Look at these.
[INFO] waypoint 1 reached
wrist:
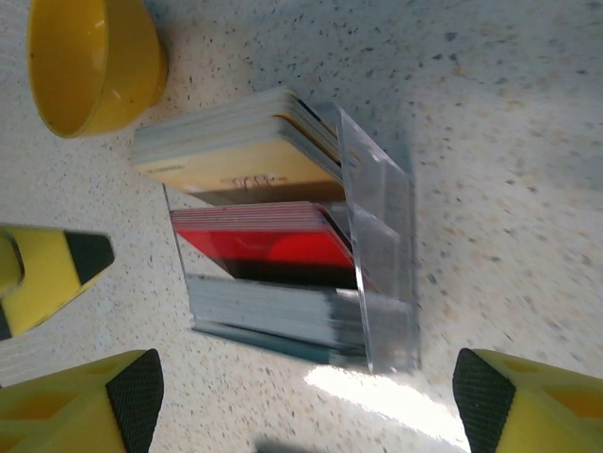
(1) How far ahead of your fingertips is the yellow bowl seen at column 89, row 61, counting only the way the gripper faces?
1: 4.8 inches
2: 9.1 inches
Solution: 2
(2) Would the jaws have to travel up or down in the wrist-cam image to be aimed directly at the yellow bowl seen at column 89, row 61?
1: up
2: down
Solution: 1
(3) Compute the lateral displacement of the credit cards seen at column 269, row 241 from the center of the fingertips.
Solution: 0.6 inches to the left
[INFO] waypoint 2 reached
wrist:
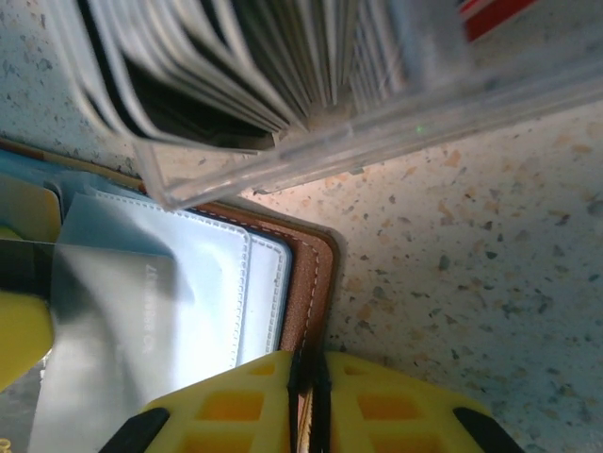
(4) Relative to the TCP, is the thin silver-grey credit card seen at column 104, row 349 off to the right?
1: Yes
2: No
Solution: 2
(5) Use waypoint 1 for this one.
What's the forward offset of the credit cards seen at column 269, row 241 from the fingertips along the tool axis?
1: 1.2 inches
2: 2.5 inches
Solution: 2
